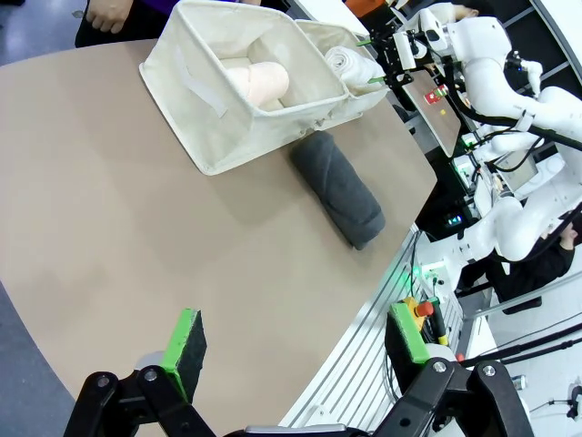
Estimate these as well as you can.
grip width for the dark grey towel roll: 80 millimeters
measured depth of the dark grey towel roll: 555 millimeters
est. length of the dark grey towel roll: 205 millimeters
